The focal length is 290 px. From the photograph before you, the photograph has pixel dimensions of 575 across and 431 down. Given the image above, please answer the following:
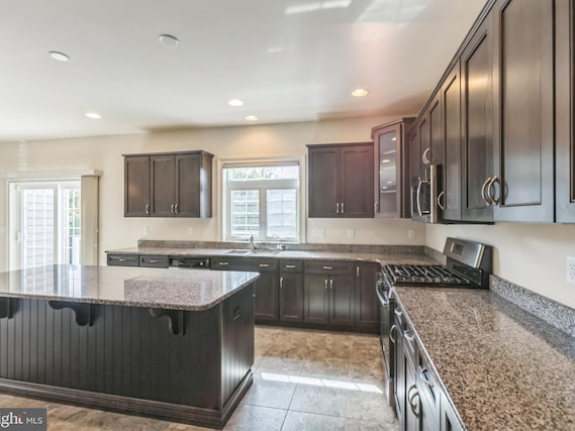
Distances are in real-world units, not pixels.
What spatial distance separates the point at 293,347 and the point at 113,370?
164 centimetres

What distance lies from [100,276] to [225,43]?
7.00 ft

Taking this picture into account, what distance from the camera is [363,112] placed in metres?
3.66

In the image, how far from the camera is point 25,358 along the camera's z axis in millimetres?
2292

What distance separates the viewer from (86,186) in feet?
15.9

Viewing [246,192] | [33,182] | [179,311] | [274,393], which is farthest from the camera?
[33,182]

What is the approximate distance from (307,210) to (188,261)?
5.67 feet

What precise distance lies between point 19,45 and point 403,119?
338cm

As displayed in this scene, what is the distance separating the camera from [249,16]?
1925mm

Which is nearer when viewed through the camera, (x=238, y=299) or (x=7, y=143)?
(x=238, y=299)

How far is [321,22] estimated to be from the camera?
6.44ft

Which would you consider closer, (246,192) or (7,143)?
(246,192)

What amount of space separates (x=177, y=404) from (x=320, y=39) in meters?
2.78

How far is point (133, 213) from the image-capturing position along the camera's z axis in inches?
172

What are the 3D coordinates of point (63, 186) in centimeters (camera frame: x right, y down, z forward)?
(-388, -51, 520)

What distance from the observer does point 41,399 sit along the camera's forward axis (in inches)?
87.5

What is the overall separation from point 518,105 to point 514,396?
945mm

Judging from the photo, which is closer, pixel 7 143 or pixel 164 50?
pixel 164 50

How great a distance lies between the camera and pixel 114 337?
2104mm

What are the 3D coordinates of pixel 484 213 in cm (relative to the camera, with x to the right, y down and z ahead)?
(91, -1, 129)

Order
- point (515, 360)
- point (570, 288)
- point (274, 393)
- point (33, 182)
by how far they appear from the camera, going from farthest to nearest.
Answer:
point (33, 182), point (274, 393), point (570, 288), point (515, 360)

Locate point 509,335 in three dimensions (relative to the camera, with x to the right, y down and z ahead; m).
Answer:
(0.93, 0.50, 1.16)

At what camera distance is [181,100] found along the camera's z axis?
133 inches
